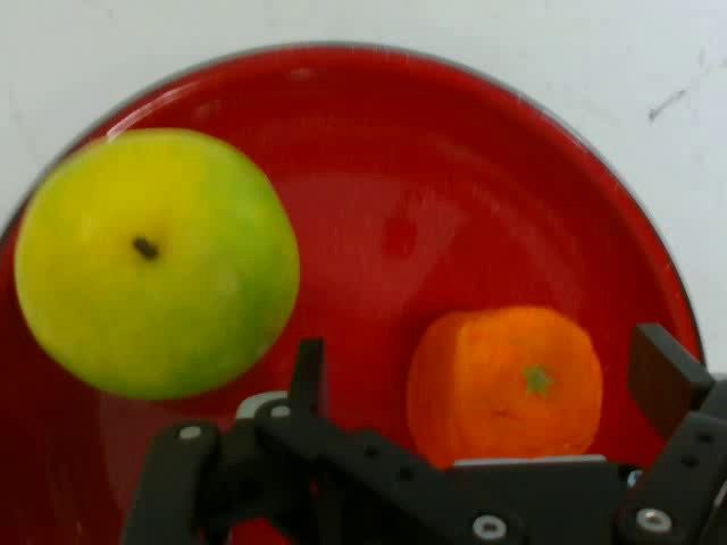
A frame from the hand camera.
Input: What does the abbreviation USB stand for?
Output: Universal Serial Bus
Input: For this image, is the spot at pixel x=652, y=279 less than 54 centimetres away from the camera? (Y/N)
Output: Y.
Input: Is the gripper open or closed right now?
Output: It's open.
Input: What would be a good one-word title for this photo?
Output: Fruit
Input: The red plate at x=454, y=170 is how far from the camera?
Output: 26.3 centimetres.
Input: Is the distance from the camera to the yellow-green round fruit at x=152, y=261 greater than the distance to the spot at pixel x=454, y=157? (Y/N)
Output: N.
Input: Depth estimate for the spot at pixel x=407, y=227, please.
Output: 26.0 centimetres.
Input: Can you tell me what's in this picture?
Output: A yellow-green round fruit and a small orange citrus fruit sit on a red plate on a white surface, with a black gripper reaching in from the bottom.
